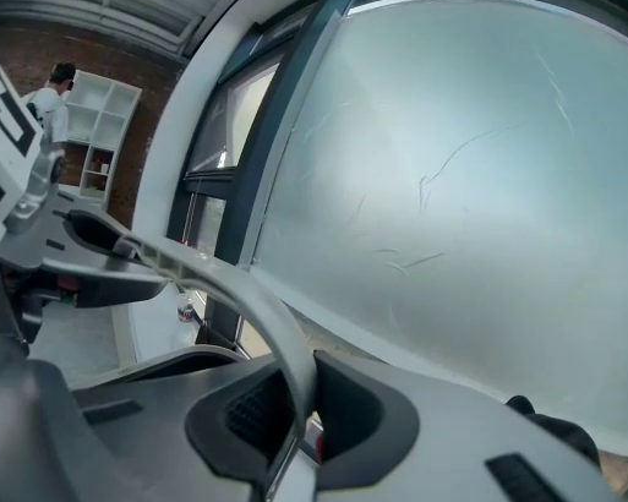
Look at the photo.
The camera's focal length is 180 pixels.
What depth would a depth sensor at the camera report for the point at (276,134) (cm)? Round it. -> 56cm
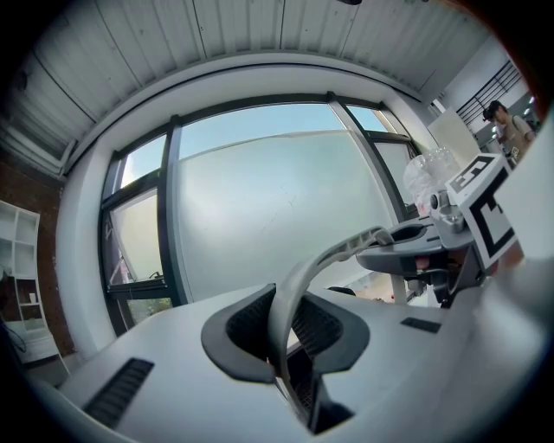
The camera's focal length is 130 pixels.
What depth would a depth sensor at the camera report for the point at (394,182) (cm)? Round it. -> 84cm
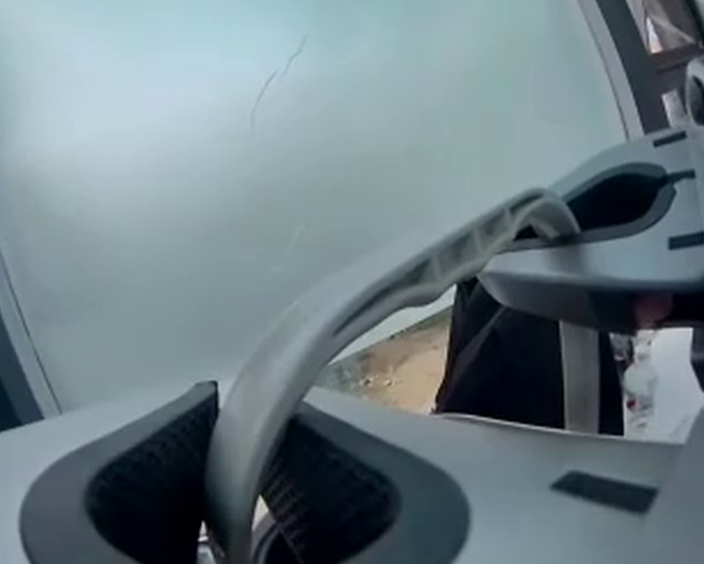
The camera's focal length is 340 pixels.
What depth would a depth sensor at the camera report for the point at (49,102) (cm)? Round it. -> 38cm
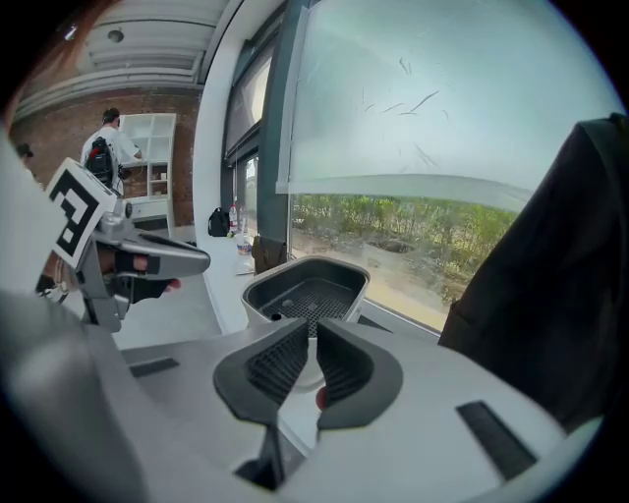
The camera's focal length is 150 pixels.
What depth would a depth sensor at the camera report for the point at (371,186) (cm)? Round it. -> 36cm
